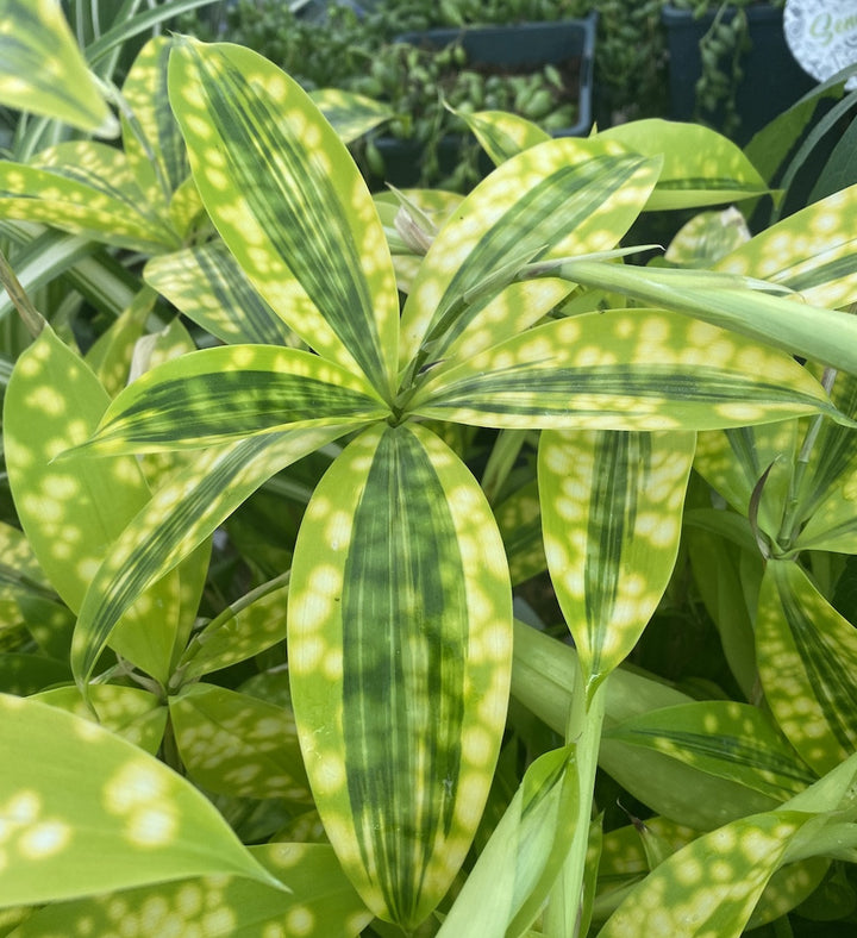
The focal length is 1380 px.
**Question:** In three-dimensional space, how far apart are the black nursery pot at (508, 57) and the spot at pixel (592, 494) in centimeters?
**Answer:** 37.3 cm

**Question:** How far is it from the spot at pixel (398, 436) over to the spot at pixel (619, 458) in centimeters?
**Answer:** 4.6 cm

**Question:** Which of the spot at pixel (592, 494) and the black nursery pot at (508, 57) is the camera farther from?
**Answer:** the black nursery pot at (508, 57)

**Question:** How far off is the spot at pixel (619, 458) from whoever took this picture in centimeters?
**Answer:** 28.6 cm

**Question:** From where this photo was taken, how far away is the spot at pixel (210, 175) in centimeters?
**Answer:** 28.4 cm

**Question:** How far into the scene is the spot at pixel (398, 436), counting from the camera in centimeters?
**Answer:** 28.6 cm

